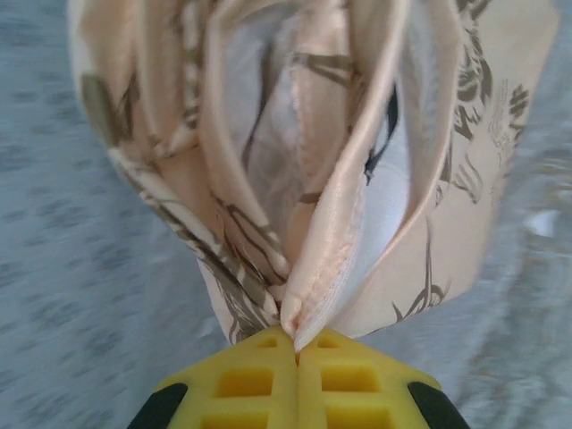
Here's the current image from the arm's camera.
(1) For this image, determine the depth of the table seen at column 63, row 268. Roughly is fine.
Solution: Somewhere near 15 inches.
(2) How far does the camera sit from the point at column 174, row 317? Roughly is fine.
Solution: I'd estimate 18 inches.
(3) Quick one: depth of the point at column 14, row 146? Roughly is fine.
Solution: That's 13 inches.
(4) Is the point at column 16, row 68 out past 20 inches from the camera? Return a boolean.
Solution: False
(5) what depth is the point at column 381, row 361 at
Roughly is fine.
Solution: Depth: 3 inches.
(6) From the camera, how far is the point at column 59, row 55? Roughly is fine.
Solution: It's roughly 14 inches from the lens.
(7) Compute the norm of the vector from the table seen at column 63, row 268 to the point at column 59, row 55. Roughly is fine.
Solution: Estimated: 9 inches.
